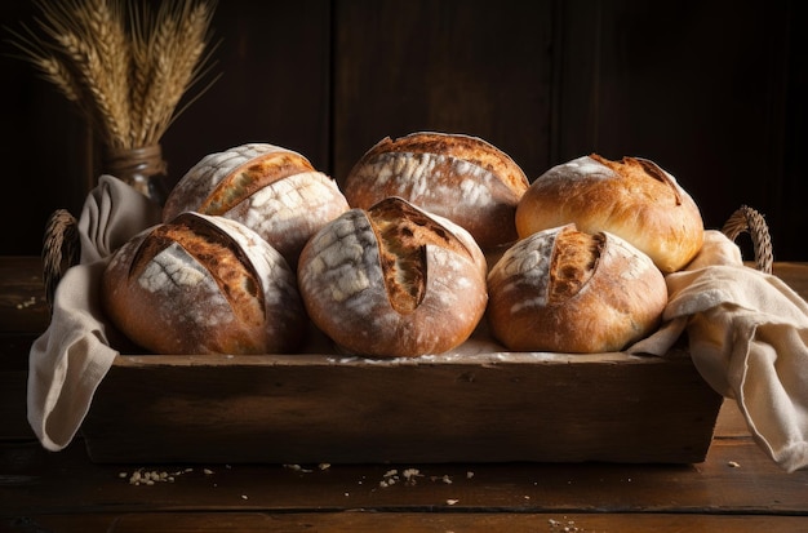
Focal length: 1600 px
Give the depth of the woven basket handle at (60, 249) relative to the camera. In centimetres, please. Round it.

168 cm from the camera.

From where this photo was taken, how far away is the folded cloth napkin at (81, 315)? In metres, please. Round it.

Close to 1.56 m.

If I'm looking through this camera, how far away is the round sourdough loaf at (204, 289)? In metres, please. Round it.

Depth: 1.56 m.

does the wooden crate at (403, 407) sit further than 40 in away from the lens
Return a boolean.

True

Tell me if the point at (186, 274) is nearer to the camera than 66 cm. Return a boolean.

False

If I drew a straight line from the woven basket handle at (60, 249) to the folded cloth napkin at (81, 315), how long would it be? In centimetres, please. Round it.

Close to 15 cm.

